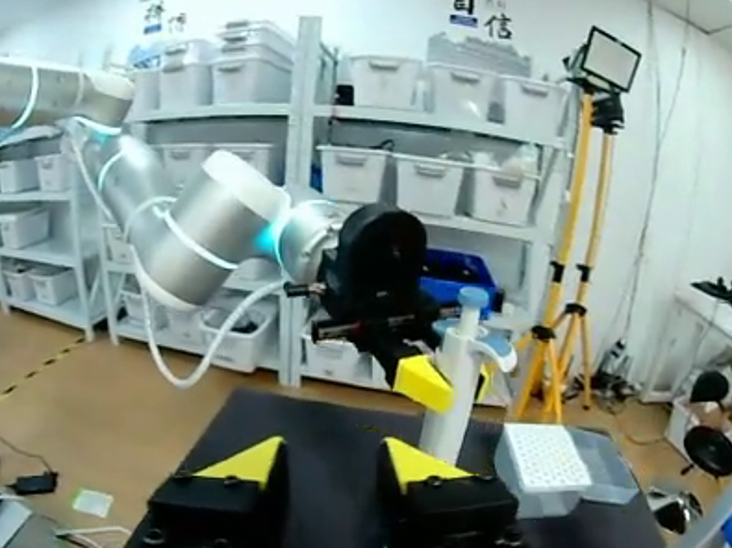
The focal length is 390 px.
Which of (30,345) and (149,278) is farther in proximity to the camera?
(30,345)

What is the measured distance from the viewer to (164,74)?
1.589 m

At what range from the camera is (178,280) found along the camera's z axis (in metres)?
0.369

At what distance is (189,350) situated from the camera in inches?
77.91

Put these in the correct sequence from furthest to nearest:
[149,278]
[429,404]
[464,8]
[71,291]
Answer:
[71,291], [464,8], [149,278], [429,404]

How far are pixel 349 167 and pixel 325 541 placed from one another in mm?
1419

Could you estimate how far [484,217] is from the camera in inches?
62.42

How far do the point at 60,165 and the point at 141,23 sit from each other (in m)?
1.175

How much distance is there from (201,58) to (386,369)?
6.302ft

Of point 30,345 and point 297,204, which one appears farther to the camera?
point 30,345

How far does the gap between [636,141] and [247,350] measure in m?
2.524

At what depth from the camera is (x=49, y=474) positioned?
3.244 ft

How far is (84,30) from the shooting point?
2009 millimetres

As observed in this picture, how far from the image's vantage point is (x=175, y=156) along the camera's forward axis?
175.0cm

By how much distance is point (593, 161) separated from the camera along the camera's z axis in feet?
6.332

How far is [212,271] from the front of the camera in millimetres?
382

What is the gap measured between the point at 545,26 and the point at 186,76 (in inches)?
78.24

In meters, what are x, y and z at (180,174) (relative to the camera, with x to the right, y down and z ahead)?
(-0.923, -0.516, 1.776)

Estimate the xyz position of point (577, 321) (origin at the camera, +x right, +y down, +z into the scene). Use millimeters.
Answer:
(1056, 216, 1736)

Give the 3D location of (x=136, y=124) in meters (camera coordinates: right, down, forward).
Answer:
(-1.461, -1.002, 2.091)

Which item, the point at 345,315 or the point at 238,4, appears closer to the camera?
the point at 345,315

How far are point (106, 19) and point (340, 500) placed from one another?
3.313 metres

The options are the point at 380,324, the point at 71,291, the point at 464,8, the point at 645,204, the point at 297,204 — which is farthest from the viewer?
the point at 71,291
